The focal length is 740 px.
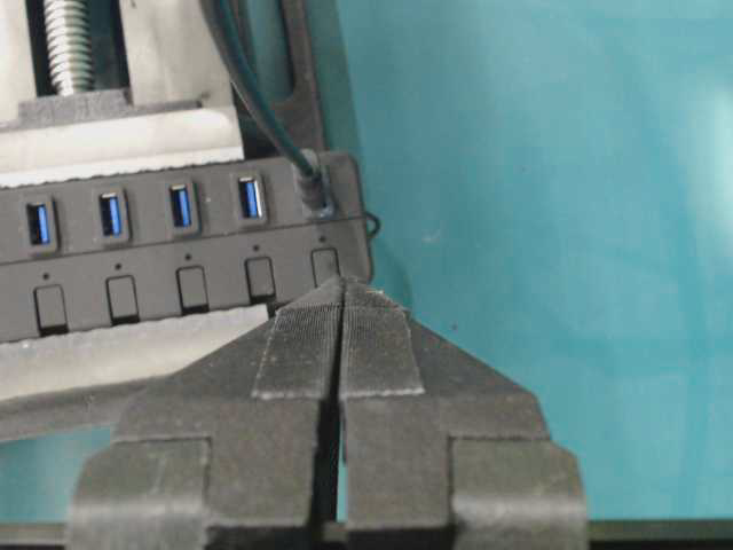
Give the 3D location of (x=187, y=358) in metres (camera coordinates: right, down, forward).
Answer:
(-0.053, 0.022, 0.223)

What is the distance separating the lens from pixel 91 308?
0.725ft

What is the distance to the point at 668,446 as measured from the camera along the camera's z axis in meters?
0.295

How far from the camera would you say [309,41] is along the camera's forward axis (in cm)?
28.5

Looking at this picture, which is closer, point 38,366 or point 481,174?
point 38,366

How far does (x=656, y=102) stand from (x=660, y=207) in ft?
0.145

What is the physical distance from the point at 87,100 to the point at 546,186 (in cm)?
17.4

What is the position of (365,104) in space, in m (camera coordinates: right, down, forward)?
(0.001, -0.071, 0.295)

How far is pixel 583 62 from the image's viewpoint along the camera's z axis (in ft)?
1.003

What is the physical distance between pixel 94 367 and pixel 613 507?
0.200m

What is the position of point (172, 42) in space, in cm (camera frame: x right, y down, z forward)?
(-6.6, -8.4, 25.9)

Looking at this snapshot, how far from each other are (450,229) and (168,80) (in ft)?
0.389

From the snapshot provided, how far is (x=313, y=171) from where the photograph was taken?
0.201 meters

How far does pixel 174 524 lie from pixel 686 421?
10.31 inches

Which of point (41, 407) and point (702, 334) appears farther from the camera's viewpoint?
point (702, 334)

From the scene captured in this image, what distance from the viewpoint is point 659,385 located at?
297mm

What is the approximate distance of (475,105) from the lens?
299mm

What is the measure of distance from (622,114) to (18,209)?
0.755 ft

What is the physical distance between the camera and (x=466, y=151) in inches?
11.70

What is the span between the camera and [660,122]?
0.307 m

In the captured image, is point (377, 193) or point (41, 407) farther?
point (377, 193)
